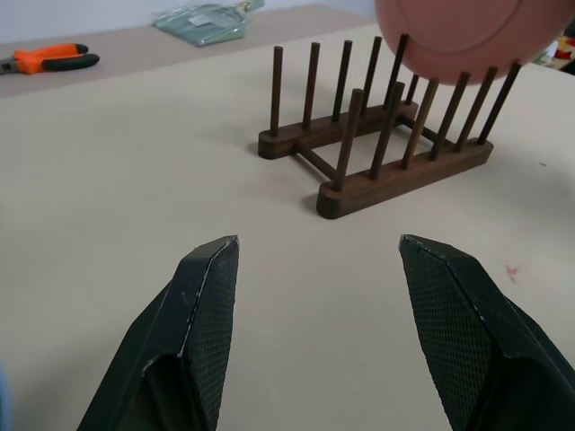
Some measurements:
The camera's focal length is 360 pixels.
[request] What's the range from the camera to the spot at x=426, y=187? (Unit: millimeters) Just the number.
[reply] 308
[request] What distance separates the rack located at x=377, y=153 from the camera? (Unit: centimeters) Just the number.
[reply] 26.3
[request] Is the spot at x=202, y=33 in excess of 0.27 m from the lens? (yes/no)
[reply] yes
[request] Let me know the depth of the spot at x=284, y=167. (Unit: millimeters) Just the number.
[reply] 310
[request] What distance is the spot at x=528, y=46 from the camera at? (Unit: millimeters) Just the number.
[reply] 260
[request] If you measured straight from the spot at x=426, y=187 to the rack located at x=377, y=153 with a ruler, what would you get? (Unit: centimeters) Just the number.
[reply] 7.3
